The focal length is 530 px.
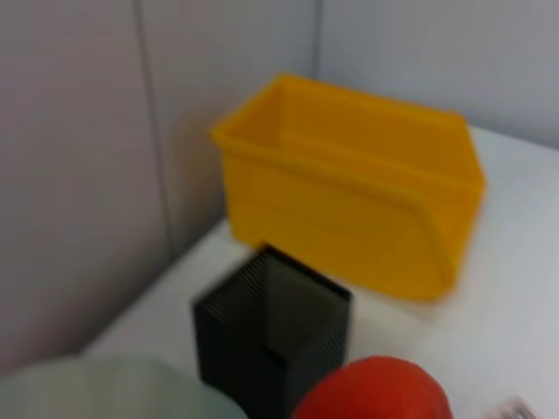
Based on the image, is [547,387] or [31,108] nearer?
[31,108]

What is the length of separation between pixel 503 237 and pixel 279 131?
0.818 feet

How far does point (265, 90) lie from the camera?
0.51 meters

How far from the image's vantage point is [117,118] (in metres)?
0.41

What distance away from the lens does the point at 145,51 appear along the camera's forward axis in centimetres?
41.6

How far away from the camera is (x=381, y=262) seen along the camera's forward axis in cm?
44.2

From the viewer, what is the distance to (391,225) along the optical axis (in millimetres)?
411

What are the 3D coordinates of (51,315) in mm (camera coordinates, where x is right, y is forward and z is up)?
(-168, 406, -79)

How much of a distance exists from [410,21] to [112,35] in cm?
46.0

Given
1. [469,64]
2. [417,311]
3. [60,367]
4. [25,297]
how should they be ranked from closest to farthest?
[60,367]
[25,297]
[417,311]
[469,64]

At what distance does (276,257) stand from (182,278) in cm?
15.2

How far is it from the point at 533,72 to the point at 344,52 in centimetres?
25.0

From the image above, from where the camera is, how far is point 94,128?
1.277 feet

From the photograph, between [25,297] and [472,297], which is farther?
[472,297]

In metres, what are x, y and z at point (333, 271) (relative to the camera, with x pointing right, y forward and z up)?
(0.055, 0.481, -0.055)

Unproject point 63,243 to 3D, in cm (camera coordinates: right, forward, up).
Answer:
(-15.4, 39.5, -2.3)

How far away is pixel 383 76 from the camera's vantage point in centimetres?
76.6

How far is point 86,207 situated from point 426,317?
0.29 m

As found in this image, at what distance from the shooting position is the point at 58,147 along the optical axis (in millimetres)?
364

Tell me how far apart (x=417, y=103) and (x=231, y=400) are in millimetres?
567

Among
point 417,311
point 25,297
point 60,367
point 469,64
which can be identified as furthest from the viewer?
point 469,64

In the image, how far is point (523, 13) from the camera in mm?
645

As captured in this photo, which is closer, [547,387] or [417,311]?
[547,387]
